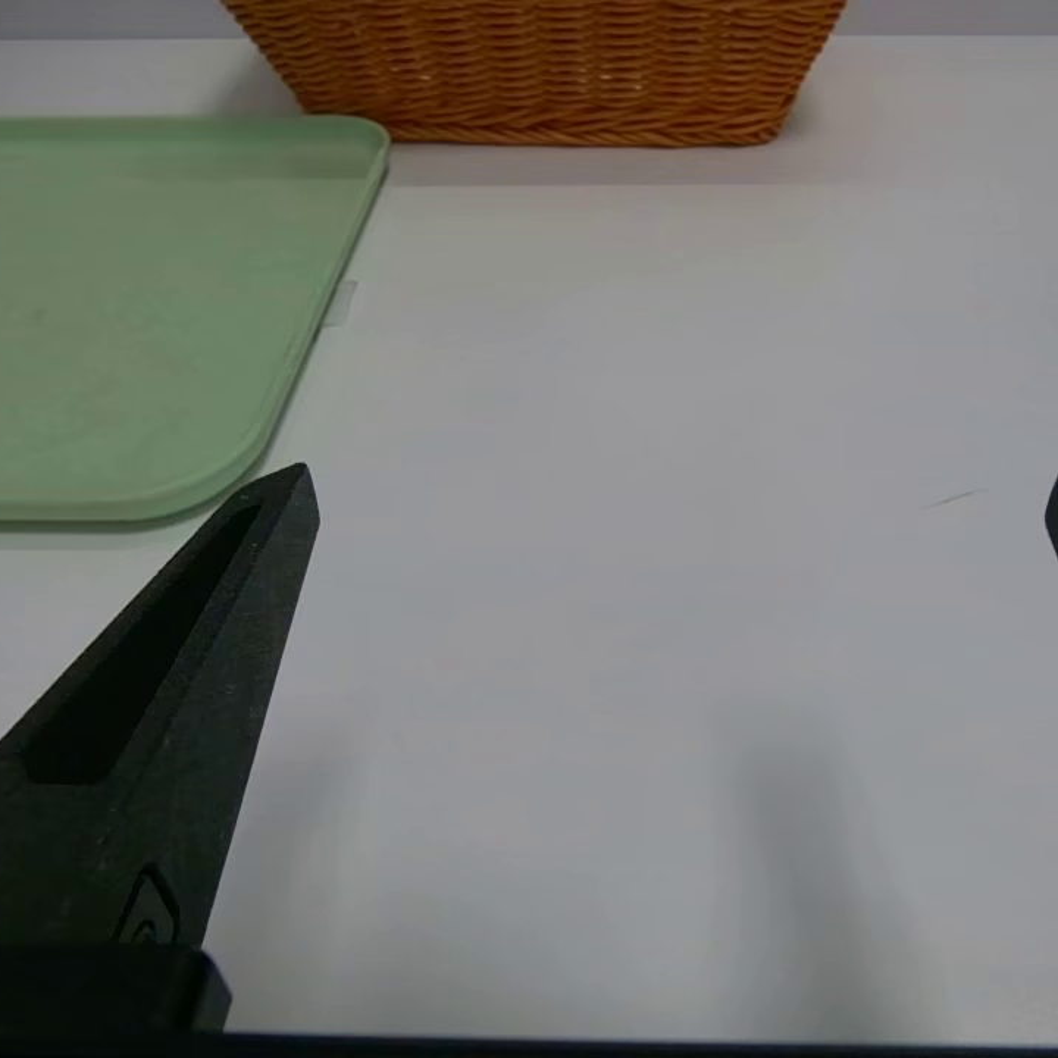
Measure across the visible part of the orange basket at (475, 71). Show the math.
True size ≈ 23.2 cm
Edge pixels: (279, 73), (805, 73)
Size in pixels = 805 - 279 = 526 px
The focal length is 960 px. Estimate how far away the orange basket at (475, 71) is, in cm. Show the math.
Depth = focal length × true size / size in pixels = 960 × 23.2 / 526 = 42.3 cm
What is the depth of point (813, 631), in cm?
23.3
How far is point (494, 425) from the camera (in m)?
0.294
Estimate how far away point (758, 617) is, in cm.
23.6
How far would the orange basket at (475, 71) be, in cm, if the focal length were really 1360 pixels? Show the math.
Depth = focal length × true size / size in pixels = 1360 × 23.2 / 526 = 60.0 cm
